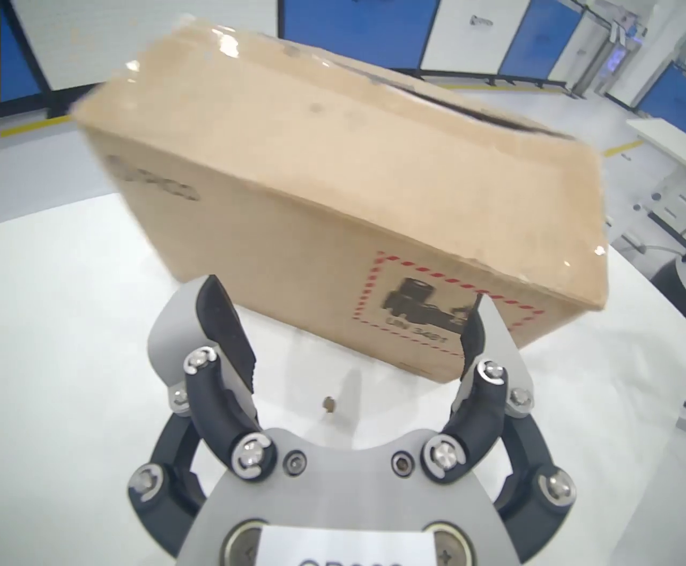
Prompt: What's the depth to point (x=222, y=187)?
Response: 5.3 inches from the camera.

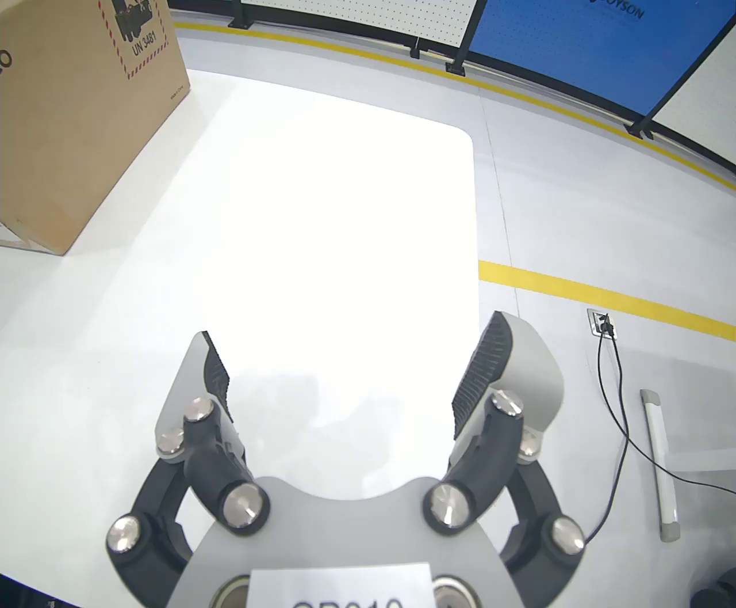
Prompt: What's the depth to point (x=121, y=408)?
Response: 8.2 inches from the camera.

